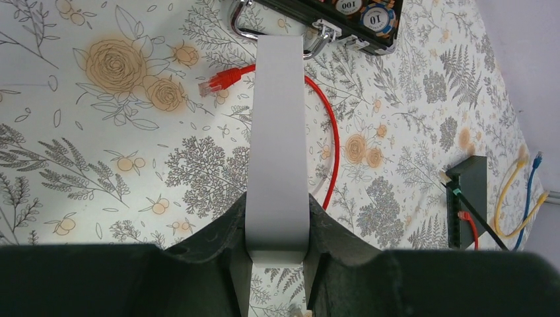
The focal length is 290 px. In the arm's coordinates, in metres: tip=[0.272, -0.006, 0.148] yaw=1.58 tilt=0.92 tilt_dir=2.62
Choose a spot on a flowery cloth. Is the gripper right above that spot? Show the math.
Flowery cloth: at (125, 148)
Going straight down, the gripper lands at: (197, 166)
Error right in the picture ≈ -0.060 m
Error up in the picture ≈ 0.020 m
Picture right, in the arm's axes = (cos(yaw), sin(yaw)) = (cos(1.58), sin(1.58)) = (-0.009, 1.000)
Picture up, in the arm's axes = (-sin(yaw), cos(yaw)) = (-1.000, -0.009)
Move = error right * picture right + error up * picture up = -0.060 * (-0.009, 1.000) + 0.020 * (-1.000, -0.009) = (-0.019, -0.060) m
New position = tip + move = (0.272, -0.006) + (-0.019, -0.060) = (0.253, -0.066) m
Length of the move = sqrt((-0.019)^2 + (-0.060)^2) = 0.063 m
Lined up (within 0.02 m)? 0.063 >= 0.02, so no
